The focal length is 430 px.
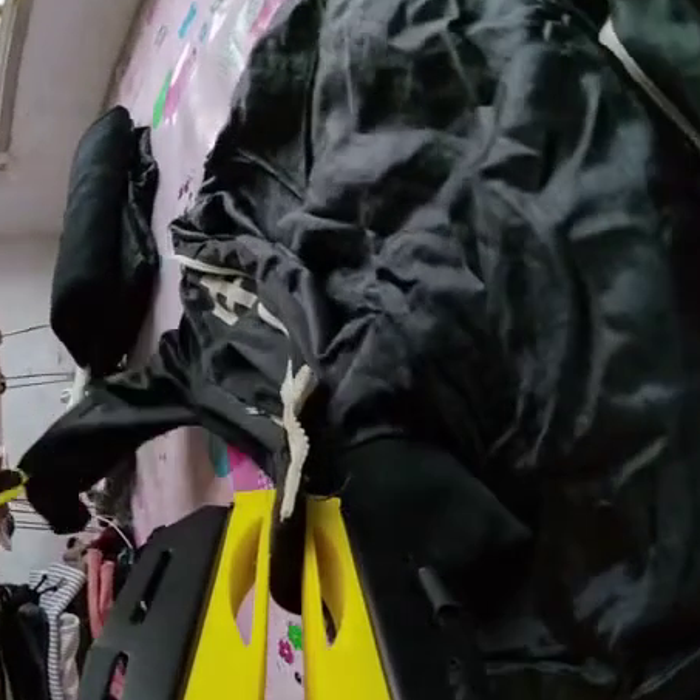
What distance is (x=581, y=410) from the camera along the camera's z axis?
0.509 ft

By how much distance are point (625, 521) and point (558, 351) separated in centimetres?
6.8

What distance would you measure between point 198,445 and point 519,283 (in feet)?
1.747

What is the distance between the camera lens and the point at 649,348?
0.440 ft

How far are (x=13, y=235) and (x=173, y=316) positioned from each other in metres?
1.921

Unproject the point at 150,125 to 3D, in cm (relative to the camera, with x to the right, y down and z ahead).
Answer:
(-42.4, -54.8, 91.0)

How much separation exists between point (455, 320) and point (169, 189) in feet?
2.345

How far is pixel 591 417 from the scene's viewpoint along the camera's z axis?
0.496 ft

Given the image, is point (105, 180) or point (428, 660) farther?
point (105, 180)

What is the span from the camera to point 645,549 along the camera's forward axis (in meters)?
0.128

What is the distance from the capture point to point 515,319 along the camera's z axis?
19.4 centimetres

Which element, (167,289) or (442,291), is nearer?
(442,291)

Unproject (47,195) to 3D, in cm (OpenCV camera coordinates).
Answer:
(-138.6, -85.4, 178.1)

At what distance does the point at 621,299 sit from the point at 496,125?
9.3cm

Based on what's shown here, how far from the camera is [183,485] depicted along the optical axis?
0.645 m

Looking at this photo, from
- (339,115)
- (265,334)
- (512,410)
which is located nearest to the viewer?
(512,410)

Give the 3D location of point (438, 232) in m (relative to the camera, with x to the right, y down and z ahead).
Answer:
(0.050, -0.067, 0.248)

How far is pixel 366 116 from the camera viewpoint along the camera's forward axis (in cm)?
27.3

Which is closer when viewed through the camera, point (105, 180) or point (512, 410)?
point (512, 410)

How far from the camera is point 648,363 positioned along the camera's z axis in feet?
0.442

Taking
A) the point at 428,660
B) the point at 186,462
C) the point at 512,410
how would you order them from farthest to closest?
the point at 186,462, the point at 512,410, the point at 428,660

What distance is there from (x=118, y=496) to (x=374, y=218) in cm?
98.7

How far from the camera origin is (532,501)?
18.9 centimetres
